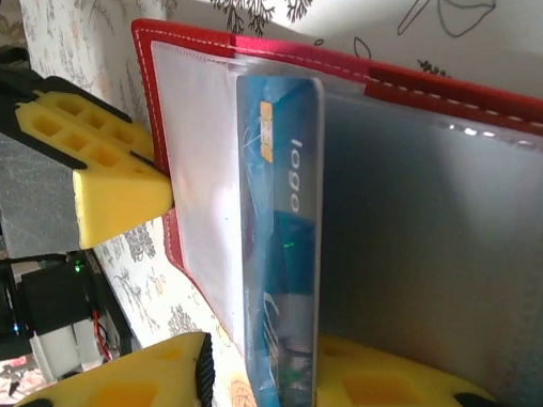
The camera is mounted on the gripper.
Checking: how far is the point at (384,127) from my camera right now? Round it. Reply in plain English.
Looks like 7 centimeters.
Checking: how far is the blue card located at (281,255) from my camera right now? Round it. Reply in plain English.
Looks like 7 centimeters.
Checking: how far is the point at (257,114) from my camera right now? Round it. Reply in plain English.
Looks like 7 centimeters.
Checking: how far is the point at (230,202) from my camera right now? Round it. Reply in plain English.
Looks like 12 centimeters.
Checking: how far is the point at (106,168) from my camera right now? Round it. Reply in plain English.
Looks like 15 centimeters.
Checking: how far is the point at (4,309) from my camera right now? Round it. Reply in plain English.
Looks like 35 centimeters.
I need to know which is nearer the camera, the point at (87,112) or the point at (70,47). Reply in plain English.
The point at (87,112) sits closer.
